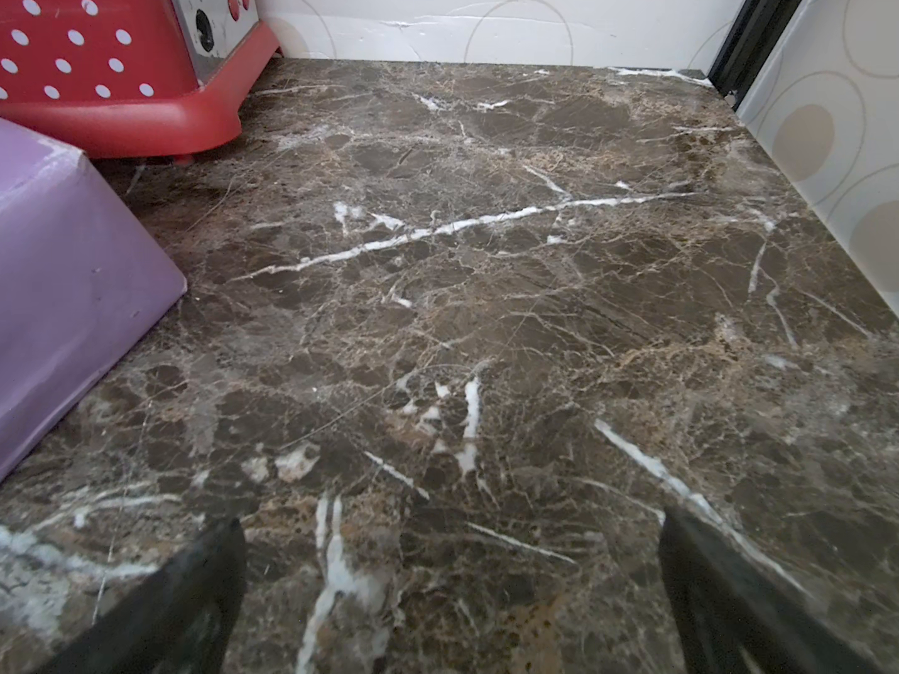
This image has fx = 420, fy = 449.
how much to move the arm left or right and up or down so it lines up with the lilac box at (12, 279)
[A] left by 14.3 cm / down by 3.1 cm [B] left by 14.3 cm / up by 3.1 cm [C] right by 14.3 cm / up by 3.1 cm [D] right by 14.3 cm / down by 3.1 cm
B
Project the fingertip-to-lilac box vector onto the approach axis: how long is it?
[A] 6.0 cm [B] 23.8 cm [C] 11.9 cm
A
